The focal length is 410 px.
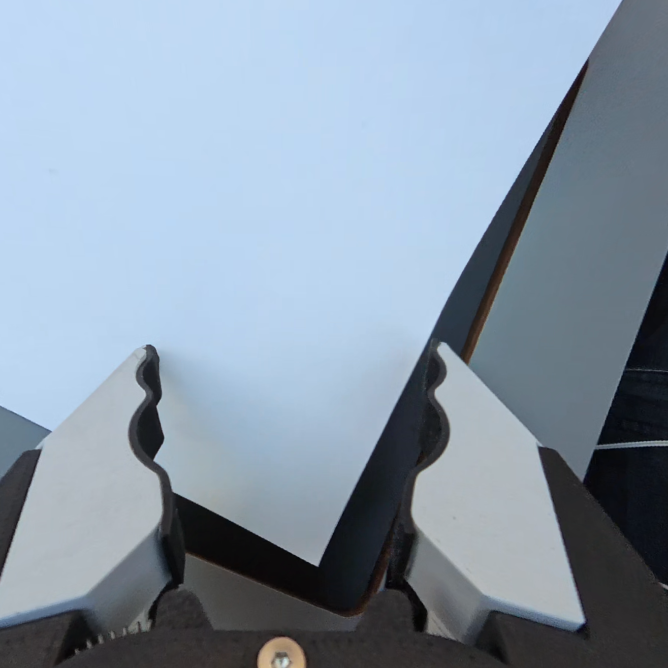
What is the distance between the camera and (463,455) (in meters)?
0.086

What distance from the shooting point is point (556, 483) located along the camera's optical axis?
0.265ft

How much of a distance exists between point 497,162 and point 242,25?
0.115 metres

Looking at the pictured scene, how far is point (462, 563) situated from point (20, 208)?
7.03 inches

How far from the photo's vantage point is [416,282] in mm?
171

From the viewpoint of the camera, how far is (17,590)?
0.053 m

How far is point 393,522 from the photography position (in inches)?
6.16

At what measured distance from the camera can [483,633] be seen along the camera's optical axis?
59mm

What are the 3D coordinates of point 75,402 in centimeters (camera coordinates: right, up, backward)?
(-9.4, -2.6, -13.8)

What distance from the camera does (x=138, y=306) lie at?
0.148m

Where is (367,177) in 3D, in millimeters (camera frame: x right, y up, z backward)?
(12, 60, -173)

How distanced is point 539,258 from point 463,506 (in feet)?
0.453

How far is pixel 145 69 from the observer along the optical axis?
16.3 cm

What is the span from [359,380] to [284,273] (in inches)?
2.00

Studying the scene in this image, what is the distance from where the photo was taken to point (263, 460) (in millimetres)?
148

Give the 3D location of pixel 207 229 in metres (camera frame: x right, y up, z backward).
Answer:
(-0.049, 0.038, -0.158)
